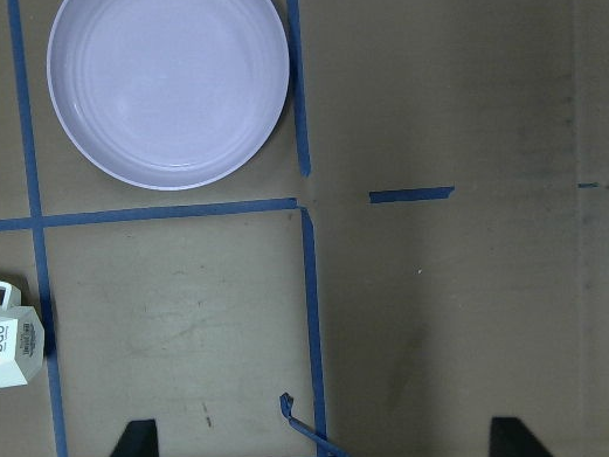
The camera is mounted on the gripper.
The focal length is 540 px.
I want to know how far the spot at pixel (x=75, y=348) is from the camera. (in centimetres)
48.5 centimetres

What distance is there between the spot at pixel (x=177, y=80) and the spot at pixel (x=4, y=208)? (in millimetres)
192 millimetres

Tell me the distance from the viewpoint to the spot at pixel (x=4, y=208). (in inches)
18.6 inches

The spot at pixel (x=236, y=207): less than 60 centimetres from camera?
yep

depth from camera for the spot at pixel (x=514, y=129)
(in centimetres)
47.3 centimetres

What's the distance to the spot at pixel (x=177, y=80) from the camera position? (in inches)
18.1 inches

